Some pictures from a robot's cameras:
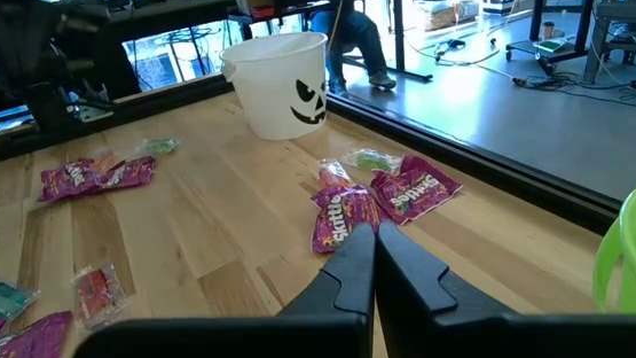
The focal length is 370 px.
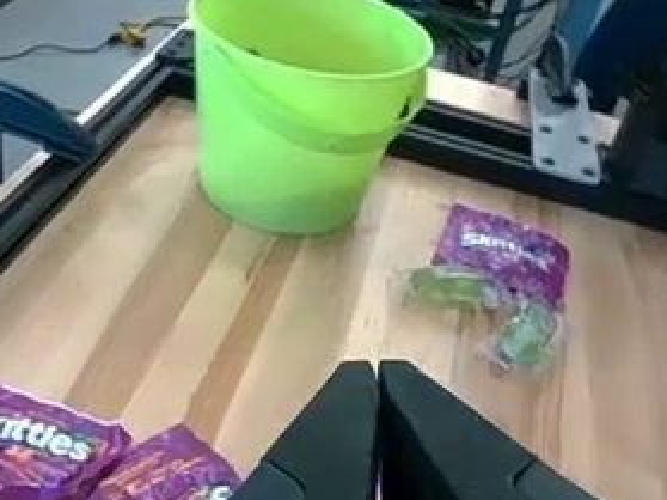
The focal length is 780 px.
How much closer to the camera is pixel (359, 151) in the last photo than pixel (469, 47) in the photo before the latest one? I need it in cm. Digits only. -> 335.4
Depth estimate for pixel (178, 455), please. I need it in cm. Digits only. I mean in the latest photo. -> 33.4
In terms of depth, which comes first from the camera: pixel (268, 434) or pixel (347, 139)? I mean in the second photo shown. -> pixel (268, 434)
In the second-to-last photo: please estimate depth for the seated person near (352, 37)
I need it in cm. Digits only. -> 315.1
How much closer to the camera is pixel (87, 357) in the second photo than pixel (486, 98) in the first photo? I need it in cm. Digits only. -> 241.3
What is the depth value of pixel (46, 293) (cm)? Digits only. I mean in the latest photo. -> 40.1
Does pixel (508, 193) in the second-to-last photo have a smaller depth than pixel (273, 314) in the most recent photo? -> Yes.
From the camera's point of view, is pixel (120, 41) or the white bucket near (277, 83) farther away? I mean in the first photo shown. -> pixel (120, 41)
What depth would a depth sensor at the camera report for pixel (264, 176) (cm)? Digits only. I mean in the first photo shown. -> 44.3
